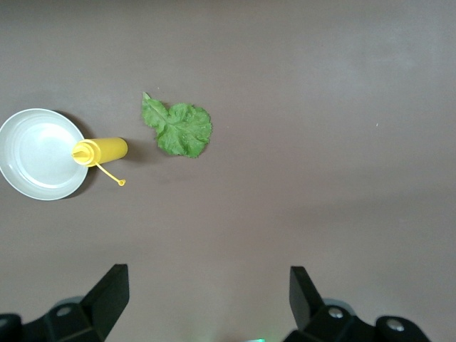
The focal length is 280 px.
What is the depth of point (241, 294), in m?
0.669
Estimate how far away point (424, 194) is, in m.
0.628
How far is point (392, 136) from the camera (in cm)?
60.6
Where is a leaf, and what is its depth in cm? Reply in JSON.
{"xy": [184, 127], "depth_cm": 59.3}
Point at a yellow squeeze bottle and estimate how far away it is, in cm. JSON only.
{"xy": [90, 152], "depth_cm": 45.9}
